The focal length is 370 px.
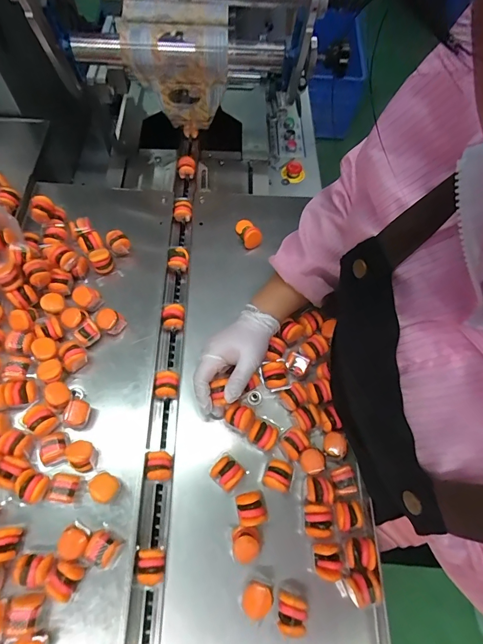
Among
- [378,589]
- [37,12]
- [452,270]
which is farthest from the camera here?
[37,12]

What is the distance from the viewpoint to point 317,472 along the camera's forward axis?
439 millimetres

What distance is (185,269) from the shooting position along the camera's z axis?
584mm

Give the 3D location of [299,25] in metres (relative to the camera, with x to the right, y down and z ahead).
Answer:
(0.078, -0.401, 0.506)

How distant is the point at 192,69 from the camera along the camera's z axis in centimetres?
54.6

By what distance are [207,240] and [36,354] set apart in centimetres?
29.9

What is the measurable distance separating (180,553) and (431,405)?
43.0 centimetres

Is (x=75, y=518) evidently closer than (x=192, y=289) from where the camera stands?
Yes

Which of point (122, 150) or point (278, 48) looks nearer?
point (278, 48)

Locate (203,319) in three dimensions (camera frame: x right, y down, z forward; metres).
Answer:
(-0.056, -0.003, 0.551)

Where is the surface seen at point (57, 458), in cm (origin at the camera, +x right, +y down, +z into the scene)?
(-21.3, 15.8, 43.4)

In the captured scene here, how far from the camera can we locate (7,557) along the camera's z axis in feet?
1.25

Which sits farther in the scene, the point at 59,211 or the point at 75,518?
the point at 59,211

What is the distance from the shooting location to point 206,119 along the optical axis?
660 millimetres

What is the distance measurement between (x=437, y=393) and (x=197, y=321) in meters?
0.35

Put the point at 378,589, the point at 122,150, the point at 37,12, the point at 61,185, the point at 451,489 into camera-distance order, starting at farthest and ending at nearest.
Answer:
the point at 122,150 > the point at 61,185 > the point at 37,12 > the point at 378,589 > the point at 451,489

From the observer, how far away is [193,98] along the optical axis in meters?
0.60

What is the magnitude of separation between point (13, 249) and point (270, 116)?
78.5 centimetres

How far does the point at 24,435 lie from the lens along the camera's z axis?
43.4 centimetres

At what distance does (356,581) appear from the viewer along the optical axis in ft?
1.29

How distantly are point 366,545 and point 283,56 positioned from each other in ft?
2.09

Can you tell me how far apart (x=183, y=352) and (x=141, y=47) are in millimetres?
428

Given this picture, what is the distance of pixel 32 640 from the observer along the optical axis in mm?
358
